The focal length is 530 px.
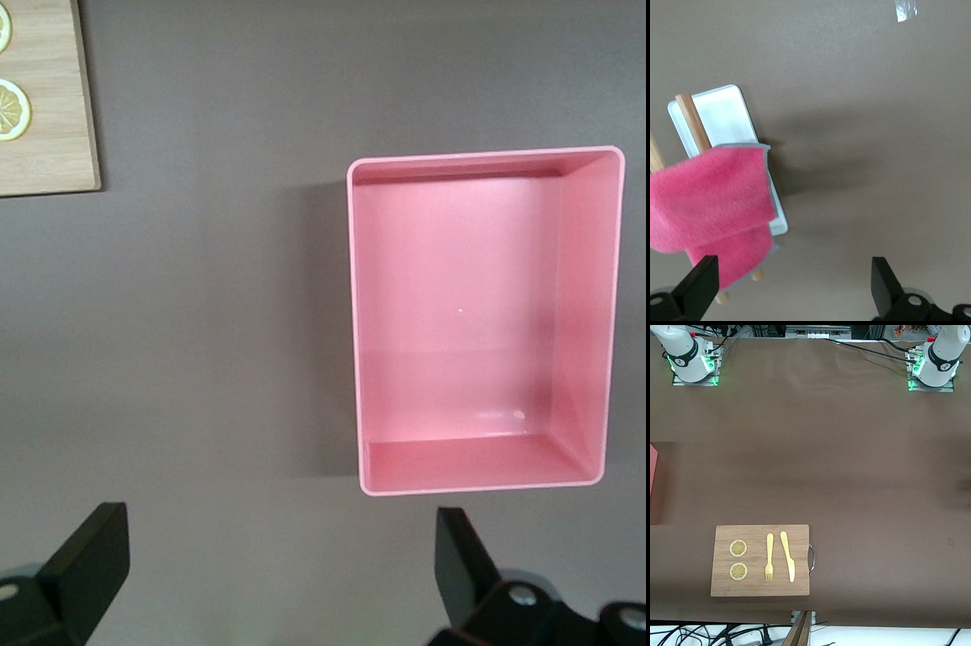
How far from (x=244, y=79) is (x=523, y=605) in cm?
53.9

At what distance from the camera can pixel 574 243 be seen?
53.9 centimetres

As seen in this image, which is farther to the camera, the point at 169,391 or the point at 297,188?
the point at 169,391

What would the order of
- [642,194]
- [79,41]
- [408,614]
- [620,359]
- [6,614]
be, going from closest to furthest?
1. [6,614]
2. [79,41]
3. [642,194]
4. [620,359]
5. [408,614]

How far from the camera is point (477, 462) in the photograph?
55.4cm

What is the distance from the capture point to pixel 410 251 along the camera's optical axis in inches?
22.26

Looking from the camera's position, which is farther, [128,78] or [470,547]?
[128,78]

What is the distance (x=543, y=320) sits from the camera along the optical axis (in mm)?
580

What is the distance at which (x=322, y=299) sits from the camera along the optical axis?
57.7 centimetres

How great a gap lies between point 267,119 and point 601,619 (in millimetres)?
526

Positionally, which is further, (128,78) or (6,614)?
(128,78)

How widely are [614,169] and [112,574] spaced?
49.8 cm

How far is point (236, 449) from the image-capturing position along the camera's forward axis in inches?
24.17

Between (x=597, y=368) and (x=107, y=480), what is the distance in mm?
557

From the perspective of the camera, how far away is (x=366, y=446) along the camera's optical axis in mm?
598

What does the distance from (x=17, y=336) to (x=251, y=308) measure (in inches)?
10.54

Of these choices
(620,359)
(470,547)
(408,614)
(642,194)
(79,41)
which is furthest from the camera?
(408,614)

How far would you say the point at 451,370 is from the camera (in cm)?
59.3

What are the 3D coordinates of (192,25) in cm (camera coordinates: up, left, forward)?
(29.8, 13.0, 52.0)

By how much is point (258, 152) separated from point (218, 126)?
0.156 ft

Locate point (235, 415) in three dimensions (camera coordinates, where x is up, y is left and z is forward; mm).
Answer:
(-106, 102, 605)

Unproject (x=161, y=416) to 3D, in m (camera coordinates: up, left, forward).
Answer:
(-0.108, 0.187, 0.605)

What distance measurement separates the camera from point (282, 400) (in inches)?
23.68
